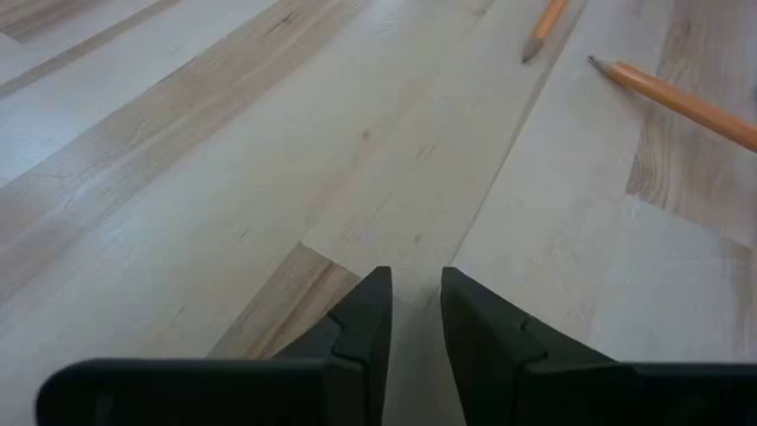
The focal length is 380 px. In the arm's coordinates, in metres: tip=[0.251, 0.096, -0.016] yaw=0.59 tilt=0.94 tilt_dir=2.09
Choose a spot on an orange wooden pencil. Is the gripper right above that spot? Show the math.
Orange wooden pencil: pixel (716, 118)
Going straight down, the gripper lands at: (414, 285)
Gap right in the image: about 0.116 m
Gap up in the image: about 0.066 m
Image right, in the arm's axes = (cos(yaw), sin(yaw)) = (cos(0.59), sin(0.59)) = (0.831, 0.556)
Image up, in the arm's axes = (-sin(yaw), cos(yaw)) = (-0.556, 0.831)
Move = gap right * image right + gap up * image up = 0.116 * (0.831, 0.556) + 0.066 * (-0.556, 0.831) = (0.060, 0.119) m
Target = tip + move = (0.251, 0.096) + (0.060, 0.119) = (0.311, 0.215) m
Distance to move = sqrt(0.060^2 + 0.119^2) = 0.133 m
Lined up (within 0.02 m)? 0.133 >= 0.02, so no
